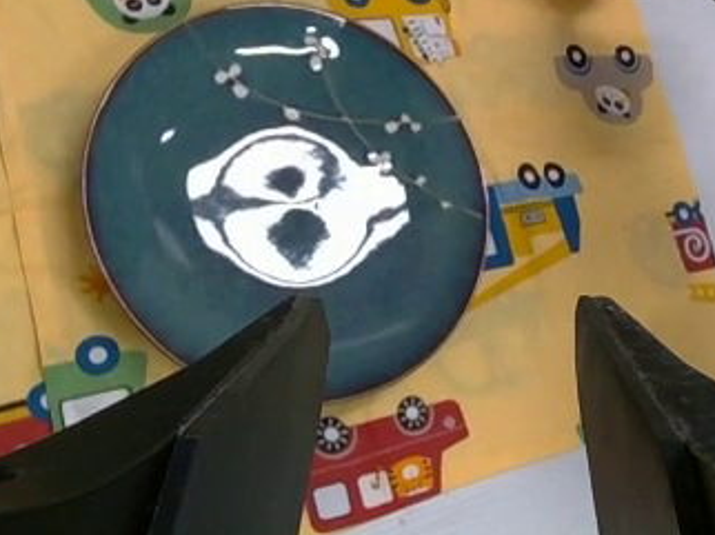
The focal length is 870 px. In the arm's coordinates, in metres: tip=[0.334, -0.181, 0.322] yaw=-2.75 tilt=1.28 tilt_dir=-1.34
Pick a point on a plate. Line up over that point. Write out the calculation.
Plate: at (278, 158)
Going straight down, the gripper lands at: (148, 451)
Gap right in the image ≈ 0.045 m
Gap up in the image ≈ 0.151 m
Image right, in the arm's axes = (cos(yaw), sin(yaw)) = (cos(-2.75), sin(-2.75)) = (-0.924, -0.382)
Image up, in the arm's axes = (-sin(yaw), cos(yaw)) = (0.382, -0.924)
Move = gap right · image right + gap up · image up = 0.045 · (-0.924, -0.382) + 0.151 · (0.382, -0.924) = (0.016, -0.157) m
Goal = tip + move = (0.334, -0.181) + (0.016, -0.157) = (0.350, -0.338) m
Distance to move = √(0.016² + (-0.157)²) = 0.158 m
Lined up before moving (within 0.02 m)? 0.158 ≥ 0.02, so no
